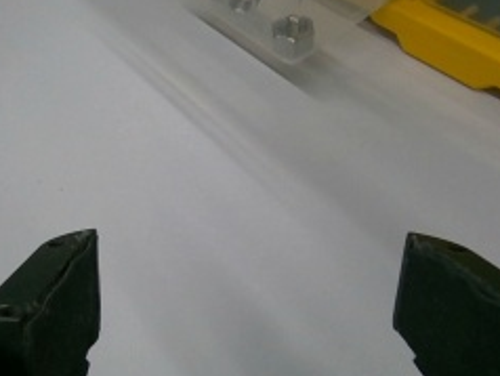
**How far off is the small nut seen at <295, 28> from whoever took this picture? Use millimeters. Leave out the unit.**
241

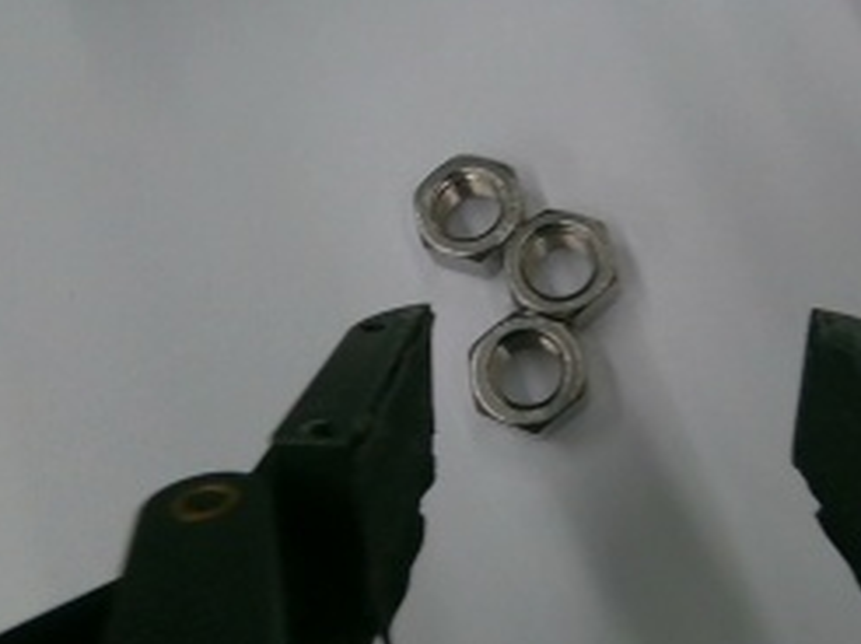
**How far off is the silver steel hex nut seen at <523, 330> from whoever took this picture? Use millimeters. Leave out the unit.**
149

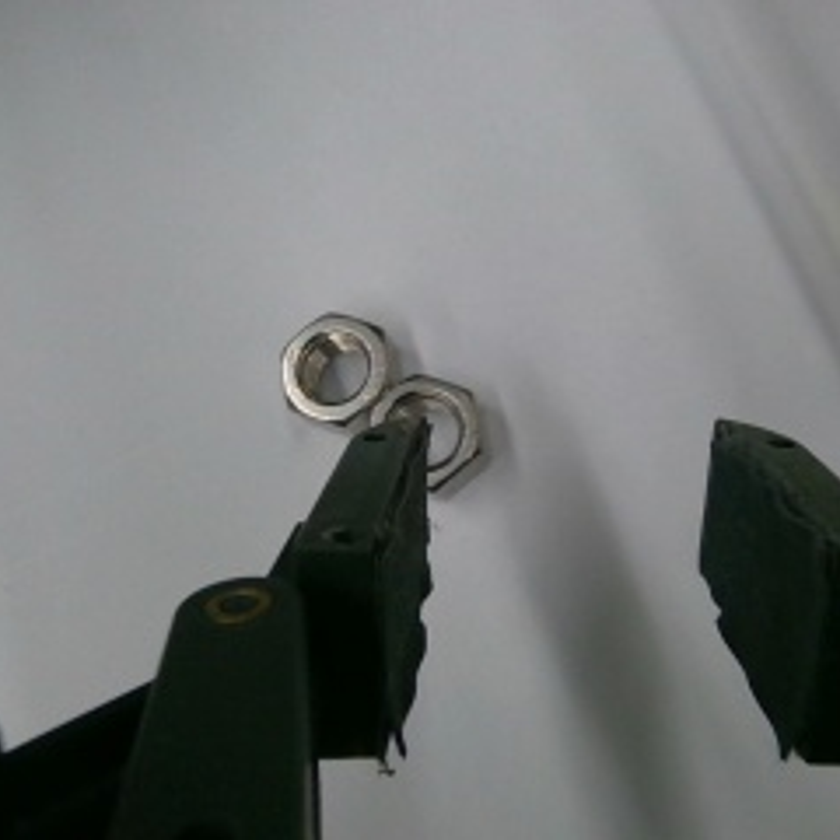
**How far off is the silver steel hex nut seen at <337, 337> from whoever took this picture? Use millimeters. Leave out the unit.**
159

